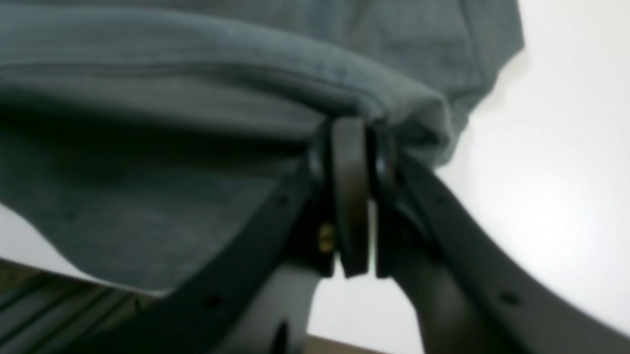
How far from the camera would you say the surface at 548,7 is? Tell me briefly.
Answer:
Somewhere near 17.3cm.
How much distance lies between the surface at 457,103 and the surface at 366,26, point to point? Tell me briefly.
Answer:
Roughly 5.5cm in a straight line.
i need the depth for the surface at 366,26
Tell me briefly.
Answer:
Roughly 16.8cm.
